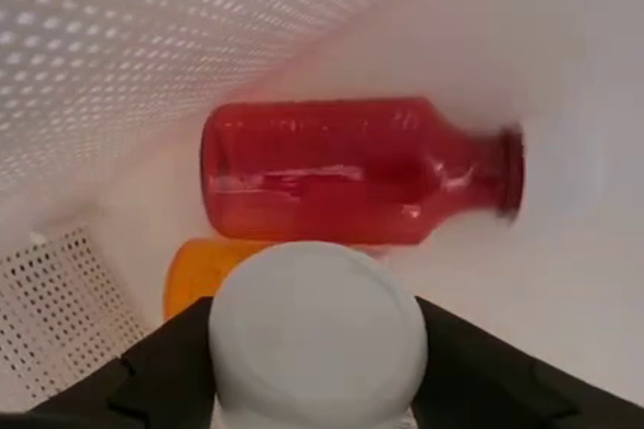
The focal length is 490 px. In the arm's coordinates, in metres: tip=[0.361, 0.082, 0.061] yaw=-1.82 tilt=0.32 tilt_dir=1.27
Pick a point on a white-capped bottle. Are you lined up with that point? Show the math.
White-capped bottle: at (318, 340)
Spot straight below the gripper: (296, 325)
Gap right in the image ≈ 0.008 m
Gap up in the image ≈ 0.009 m, after correcting for the viewing angle (in raw pixels, the point is below the landing spot)
Image right, in the arm's axes = (cos(yaw), sin(yaw)) = (cos(-1.82), sin(-1.82)) = (-0.247, -0.969)
Image up, in the arm's axes = (-sin(yaw), cos(yaw)) = (0.969, -0.247)
Move = gap right × image right + gap up × image up = 0.008 × (-0.247, -0.969) + 0.009 × (0.969, -0.247) = (0.007, -0.010) m
Goal = tip + move = (0.361, 0.082) + (0.007, -0.010) = (0.368, 0.072) m
Length of the move = √(0.007² + (-0.010)²) = 0.012 m
Lined up (within 0.02 m)? 0.012 < 0.02, so yes
